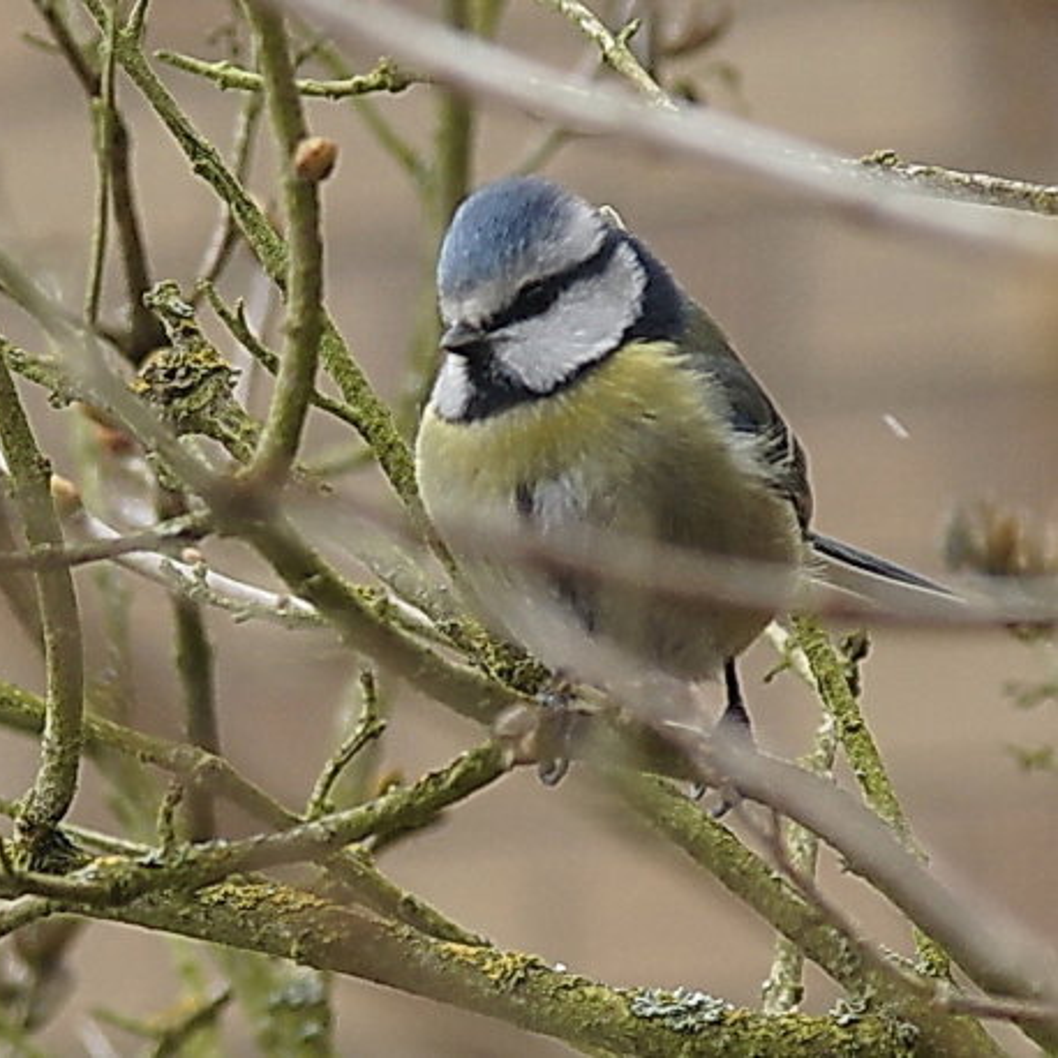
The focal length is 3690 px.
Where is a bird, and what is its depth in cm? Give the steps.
Location: (606, 449)
Opposite edges: (463, 204), (744, 726)
Span in pixels = sqrt((744 - 463)**2 + (726 - 204)**2) = 593 px
Physical span ~ 7.9 cm
Distance = focal length * physical span / span in pixels = 3690 * 7.9 / 593 = 49.2 cm
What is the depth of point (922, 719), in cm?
68.4
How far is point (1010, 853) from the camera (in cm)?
65.7
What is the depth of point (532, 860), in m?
0.70
